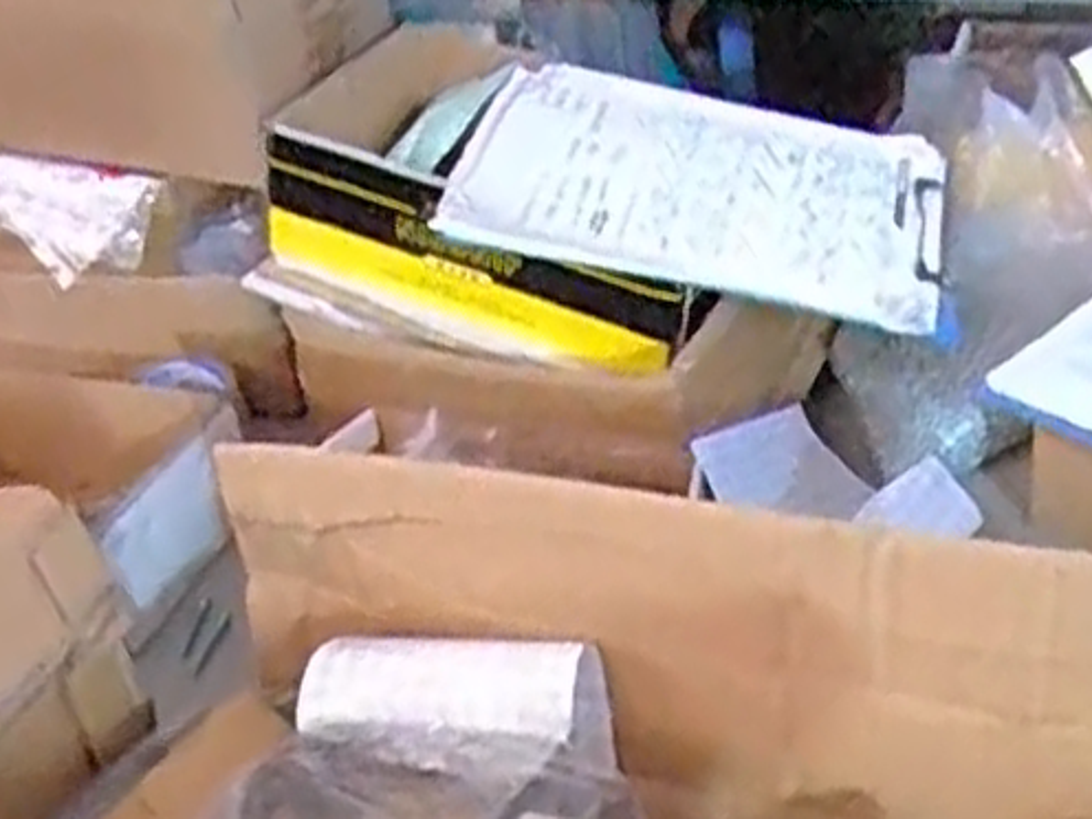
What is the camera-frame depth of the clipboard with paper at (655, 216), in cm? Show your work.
Edges: (465, 145), (942, 247)
Real size across the line of sight: about 31.5 cm
Size in pixels = sqrt((942 - 465)^2 + (247 - 145)^2) = 488 px
Focal length: about 1420 px
Distance from the camera = focal length * real size / size in pixels = 1420 * 31.5 / 488 = 91.7 cm
